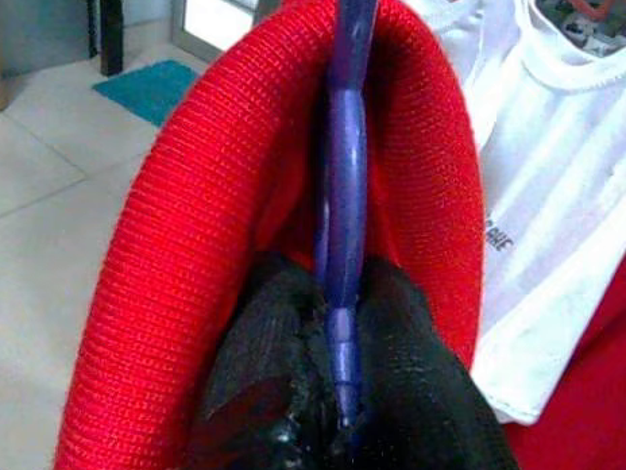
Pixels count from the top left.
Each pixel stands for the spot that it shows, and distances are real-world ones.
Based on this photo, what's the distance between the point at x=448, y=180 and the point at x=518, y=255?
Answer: about 38.2 cm
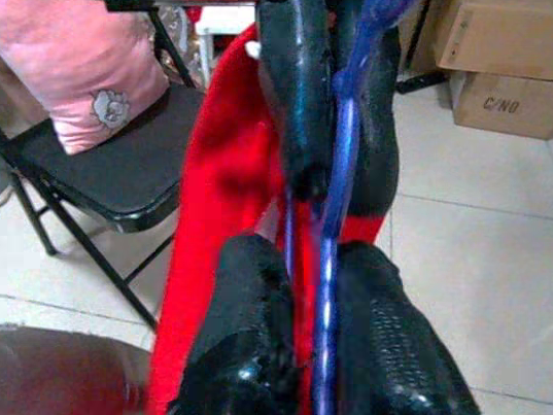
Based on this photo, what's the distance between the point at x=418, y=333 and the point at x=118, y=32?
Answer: about 82.7 cm
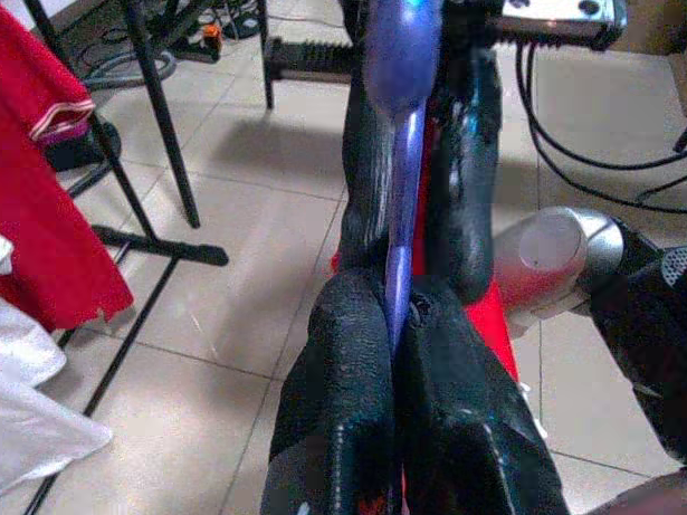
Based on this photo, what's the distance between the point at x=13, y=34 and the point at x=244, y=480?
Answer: about 77.7 cm
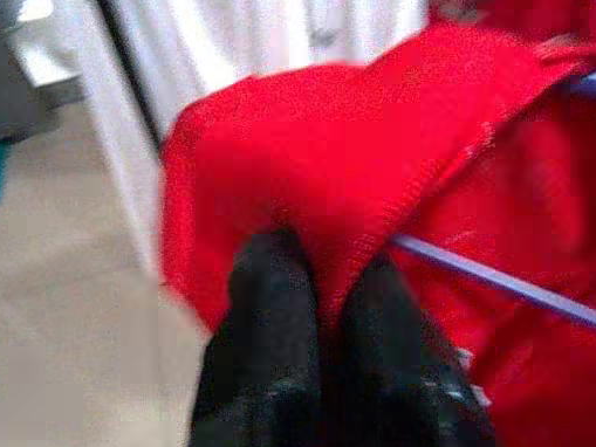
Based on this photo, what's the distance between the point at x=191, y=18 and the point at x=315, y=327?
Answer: about 52.0 cm
